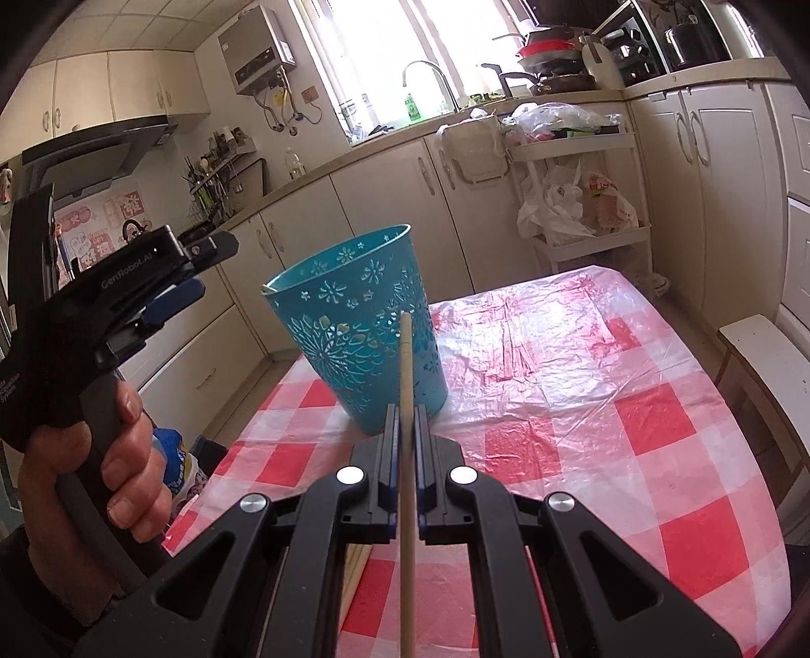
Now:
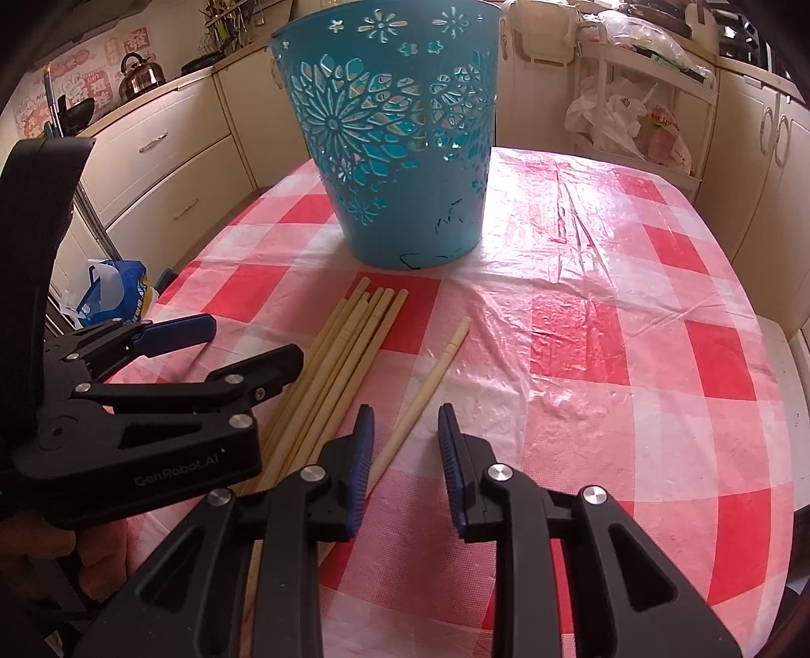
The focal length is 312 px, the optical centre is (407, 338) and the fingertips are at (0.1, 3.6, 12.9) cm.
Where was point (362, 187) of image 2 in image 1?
[352, 390]
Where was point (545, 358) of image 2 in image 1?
[496, 474]
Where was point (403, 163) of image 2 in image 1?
[372, 373]
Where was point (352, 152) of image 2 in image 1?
[339, 371]
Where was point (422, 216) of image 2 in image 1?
[396, 400]
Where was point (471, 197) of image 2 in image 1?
[426, 376]
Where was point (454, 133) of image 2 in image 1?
[399, 344]
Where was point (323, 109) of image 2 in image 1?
[313, 346]
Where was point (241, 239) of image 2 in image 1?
[273, 422]
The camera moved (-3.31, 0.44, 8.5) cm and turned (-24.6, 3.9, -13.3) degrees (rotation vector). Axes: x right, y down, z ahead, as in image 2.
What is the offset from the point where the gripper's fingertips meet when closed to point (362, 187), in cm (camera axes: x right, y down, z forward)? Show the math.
Match in image 1: (352, 390)
Lens distortion: too large to triangulate
Estimated depth ≈ 14.9 cm
Right of the camera ≈ -2.3 cm
Down from the camera ≈ -8.0 cm
Offset = (right, down, depth) − fingertips = (-2.3, -8.0, 14.9) − (0.1, 3.6, 12.9) = (-2.4, -11.6, 2.0) cm
Would the fingertips close on that exact spot? no
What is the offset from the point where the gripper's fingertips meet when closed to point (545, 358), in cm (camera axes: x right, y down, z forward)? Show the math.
Match in image 1: (496, 474)
Lens distortion: large, but it has little effect on this depth
Without the rotation = (496, 474) rotated by (24.6, -3.9, 13.3) degrees = (451, 345)
Disparity in x = 451 − 545 = -94 px
Pixels from centre = 451 − 407 = 44 px
Depth = (focal length × move right − pixels from centre × move ahead) / disparity = (312 × (-3.31) − 44 × 8.5) / (-94) = (-1032.72 − 374) / (-94) = -1406.72 / (-94) = 15.0 cm
Right of the camera ≈ 7.1 cm
Down from the camera ≈ 1.0 cm
Offset = (right, down, depth) − fingertips = (7.1, 1.0, 15.0) − (0.1, 3.6, 12.9) = (7.0, -2.6, 2.1) cm
Would the fingertips close on that exact spot? no
